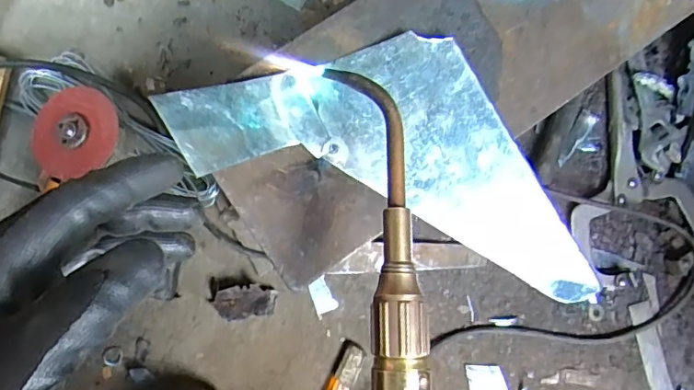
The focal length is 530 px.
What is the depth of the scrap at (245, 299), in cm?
52.9
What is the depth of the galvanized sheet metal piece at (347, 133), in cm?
29.7
